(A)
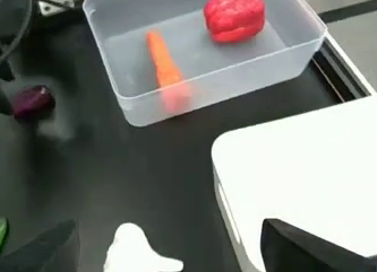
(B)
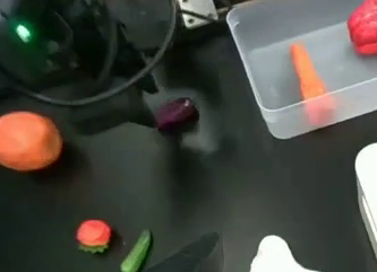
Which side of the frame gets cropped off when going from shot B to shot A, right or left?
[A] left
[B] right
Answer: [A] left
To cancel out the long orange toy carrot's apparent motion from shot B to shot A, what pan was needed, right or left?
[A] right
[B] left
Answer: [B] left
